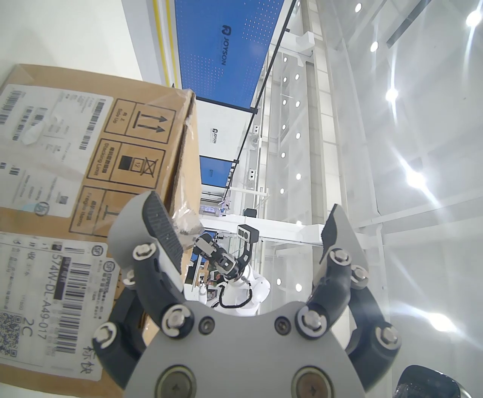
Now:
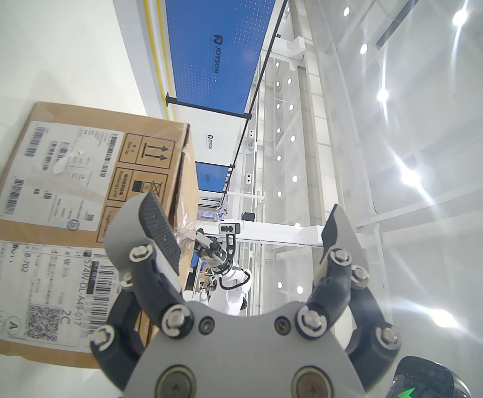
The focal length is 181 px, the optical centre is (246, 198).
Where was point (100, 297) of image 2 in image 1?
[70, 305]
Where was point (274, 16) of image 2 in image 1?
[285, 9]
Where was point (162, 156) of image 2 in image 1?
[159, 128]
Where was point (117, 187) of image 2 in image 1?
[100, 163]
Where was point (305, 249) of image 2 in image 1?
[305, 247]
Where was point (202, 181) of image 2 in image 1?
[206, 175]
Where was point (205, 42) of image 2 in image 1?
[213, 32]
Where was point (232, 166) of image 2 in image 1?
[236, 161]
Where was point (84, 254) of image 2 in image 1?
[53, 246]
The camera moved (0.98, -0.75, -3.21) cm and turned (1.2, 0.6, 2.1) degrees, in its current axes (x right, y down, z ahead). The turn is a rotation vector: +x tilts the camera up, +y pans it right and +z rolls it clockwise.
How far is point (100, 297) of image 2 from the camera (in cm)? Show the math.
Same point in image 1: (70, 305)
Lens distortion: too large to triangulate
Depth ~ 11.4 cm
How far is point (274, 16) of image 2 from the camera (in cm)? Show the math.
Same point in image 1: (285, 9)
Lens distortion: too large to triangulate
Depth ~ 148.6 cm
